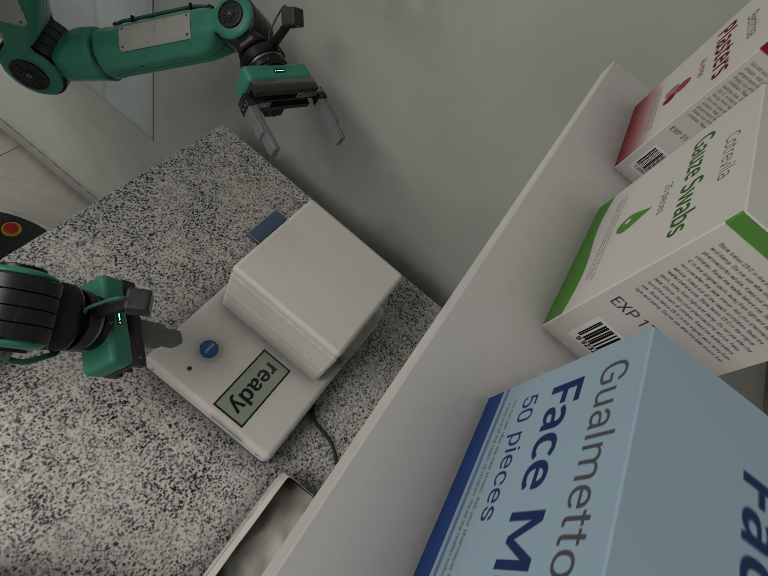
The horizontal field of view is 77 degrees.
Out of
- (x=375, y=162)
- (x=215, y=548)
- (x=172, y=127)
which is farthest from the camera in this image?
(x=172, y=127)

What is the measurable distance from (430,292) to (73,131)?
4.049ft

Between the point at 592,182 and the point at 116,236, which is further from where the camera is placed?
the point at 116,236

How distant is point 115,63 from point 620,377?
0.90 m

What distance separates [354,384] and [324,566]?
69.1cm

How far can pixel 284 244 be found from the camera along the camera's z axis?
730mm

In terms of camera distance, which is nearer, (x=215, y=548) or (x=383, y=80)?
(x=215, y=548)

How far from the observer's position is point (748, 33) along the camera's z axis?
0.33 m

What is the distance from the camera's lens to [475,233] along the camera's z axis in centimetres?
89.8

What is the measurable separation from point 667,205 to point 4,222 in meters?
1.64

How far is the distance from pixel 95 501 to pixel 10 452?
4.99 inches

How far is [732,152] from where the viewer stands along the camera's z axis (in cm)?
23.1

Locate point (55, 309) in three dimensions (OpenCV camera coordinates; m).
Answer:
(-0.328, 0.021, 0.481)

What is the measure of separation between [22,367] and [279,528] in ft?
1.41

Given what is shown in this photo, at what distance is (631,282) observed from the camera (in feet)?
0.76

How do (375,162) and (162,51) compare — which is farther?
(375,162)

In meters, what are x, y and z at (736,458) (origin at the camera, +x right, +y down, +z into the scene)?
(0.111, 0.054, 0.151)

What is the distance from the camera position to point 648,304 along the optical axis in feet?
0.77

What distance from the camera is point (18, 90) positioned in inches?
58.95

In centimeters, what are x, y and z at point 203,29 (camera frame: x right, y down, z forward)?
(-27.2, -38.9, 72.6)

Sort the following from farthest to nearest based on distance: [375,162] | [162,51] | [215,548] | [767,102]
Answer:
[375,162] > [162,51] > [215,548] > [767,102]

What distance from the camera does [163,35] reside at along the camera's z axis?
740mm

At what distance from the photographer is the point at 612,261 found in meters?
0.26
